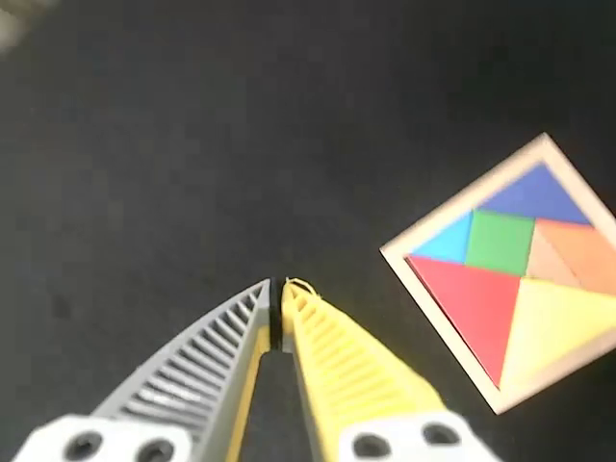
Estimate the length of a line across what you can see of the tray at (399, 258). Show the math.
Physical size ~ 12.6 cm
Edges: (465, 189), (587, 362)
Apparent size = sqrt((587 - 465)**2 + (362 - 189)**2) = 212 px
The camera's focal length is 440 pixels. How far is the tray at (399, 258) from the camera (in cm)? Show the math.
Distance from the camera = focal length * physical size / apparent size = 440 * 12.6 / 212 = 26.2 cm
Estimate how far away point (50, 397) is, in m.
0.364
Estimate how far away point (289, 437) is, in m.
0.312
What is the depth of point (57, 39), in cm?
35.1
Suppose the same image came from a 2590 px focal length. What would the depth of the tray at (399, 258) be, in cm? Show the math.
Distance from the camera = focal length * physical size / apparent size = 2590 * 12.6 / 212 = 153.9 cm
